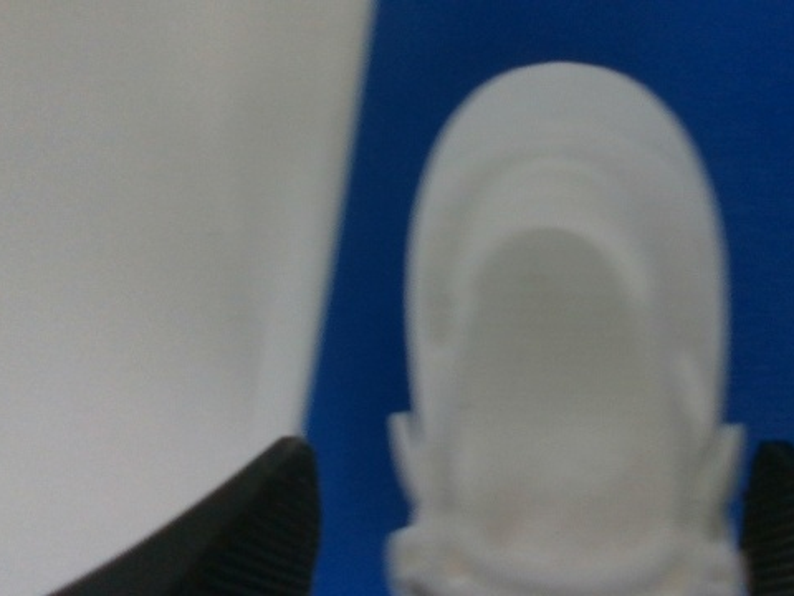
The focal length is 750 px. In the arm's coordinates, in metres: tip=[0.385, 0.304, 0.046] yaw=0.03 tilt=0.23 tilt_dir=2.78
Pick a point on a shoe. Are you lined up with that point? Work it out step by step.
Shoe: at (561, 315)
Spot straight below the gripper: (543, 449)
Gap right in the image ≈ 0.003 m
Gap up in the image ≈ 0.024 m
Image right, in the arm's axes = (cos(yaw), sin(yaw)) = (cos(0.03), sin(0.03)) = (1.000, 0.030)
Image up, in the arm's axes = (-sin(yaw), cos(yaw)) = (-0.030, 1.000)
Move = gap right × image right + gap up × image up = 0.003 × (1.000, 0.030) + 0.024 × (-0.030, 1.000) = (0.002, 0.024) m
New position = tip + move = (0.385, 0.304) + (0.002, 0.024) = (0.387, 0.328) m
Length of the move = √(0.002² + 0.024²) = 0.024 m
Lined up (within 0.02 m)? 0.024 ≥ 0.02, so no
